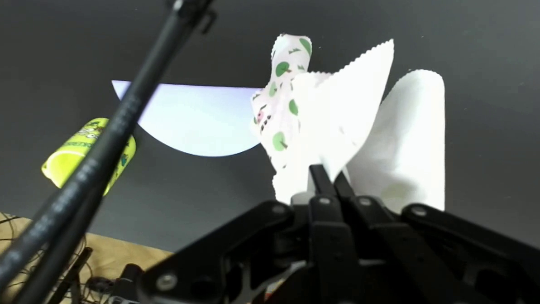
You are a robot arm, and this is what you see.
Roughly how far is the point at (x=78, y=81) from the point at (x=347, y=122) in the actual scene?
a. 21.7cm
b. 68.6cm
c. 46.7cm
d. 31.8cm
c
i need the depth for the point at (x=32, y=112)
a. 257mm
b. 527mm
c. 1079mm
b
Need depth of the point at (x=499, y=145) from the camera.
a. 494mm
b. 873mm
a
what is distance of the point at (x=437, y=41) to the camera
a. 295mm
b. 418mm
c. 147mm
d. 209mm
b
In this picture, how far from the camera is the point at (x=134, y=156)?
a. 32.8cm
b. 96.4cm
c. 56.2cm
c
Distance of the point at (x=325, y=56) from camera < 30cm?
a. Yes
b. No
b
